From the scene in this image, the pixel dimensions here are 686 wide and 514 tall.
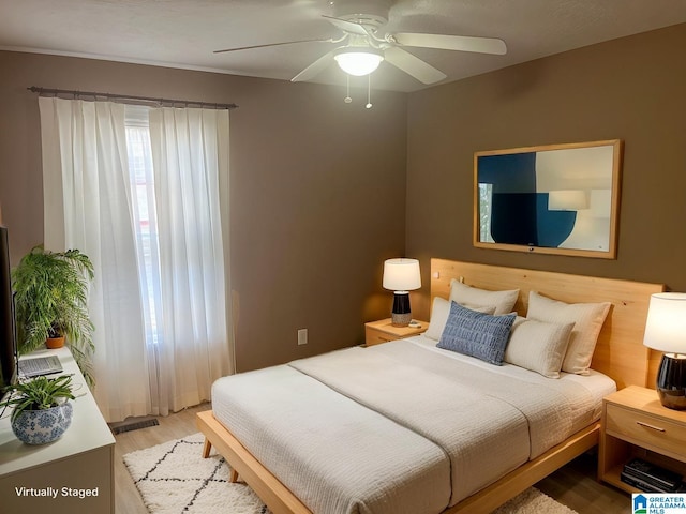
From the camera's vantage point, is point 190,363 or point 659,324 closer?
point 659,324

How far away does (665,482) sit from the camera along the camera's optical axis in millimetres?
2678

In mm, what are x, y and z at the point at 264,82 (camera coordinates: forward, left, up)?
(3959, 627, 1385)

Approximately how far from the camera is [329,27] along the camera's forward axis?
2.74 m

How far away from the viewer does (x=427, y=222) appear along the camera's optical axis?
462cm

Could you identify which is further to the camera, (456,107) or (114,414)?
(456,107)

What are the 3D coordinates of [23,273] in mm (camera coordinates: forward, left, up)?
(2869, 1844, -96)

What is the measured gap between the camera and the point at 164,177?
355cm

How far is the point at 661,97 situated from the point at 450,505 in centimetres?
259

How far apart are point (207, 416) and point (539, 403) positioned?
1922 millimetres

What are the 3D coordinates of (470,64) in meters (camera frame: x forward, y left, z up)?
(3.65, -0.93, 1.41)

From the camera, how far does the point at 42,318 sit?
114 inches

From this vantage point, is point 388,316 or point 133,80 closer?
point 133,80

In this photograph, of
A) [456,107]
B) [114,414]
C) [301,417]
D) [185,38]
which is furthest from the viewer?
[456,107]

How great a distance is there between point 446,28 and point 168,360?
2922 mm

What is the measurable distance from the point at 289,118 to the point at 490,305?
2191mm

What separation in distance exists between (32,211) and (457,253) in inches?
126

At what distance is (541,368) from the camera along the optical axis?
10.0ft

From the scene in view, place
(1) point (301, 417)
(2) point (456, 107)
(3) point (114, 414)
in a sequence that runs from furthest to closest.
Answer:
(2) point (456, 107) → (3) point (114, 414) → (1) point (301, 417)

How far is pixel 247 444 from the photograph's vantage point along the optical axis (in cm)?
259

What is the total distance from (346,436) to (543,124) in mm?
2611

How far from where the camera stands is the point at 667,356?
2691 millimetres

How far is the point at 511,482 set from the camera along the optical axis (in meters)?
2.42
